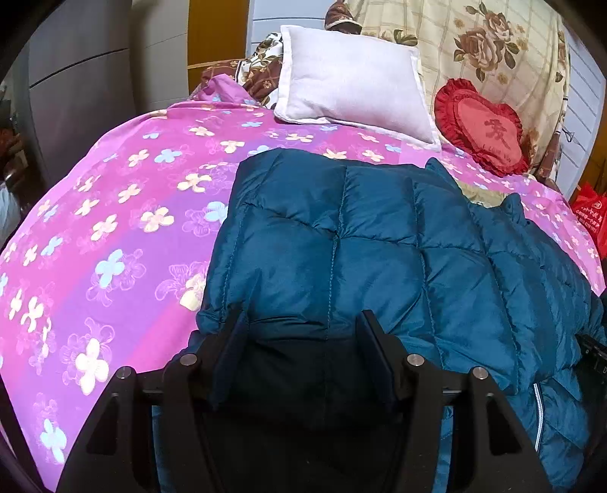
(1) distance camera the point at x=417, y=159
[meters] No need to be exact.
Solution: 0.37 m.
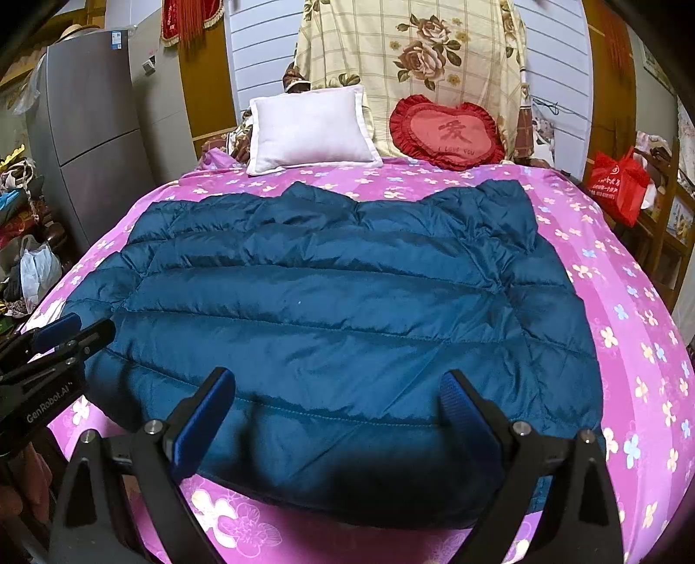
(2) distance camera the point at x=309, y=284
[meters] No need to be exact.
Solution: 0.18 m.
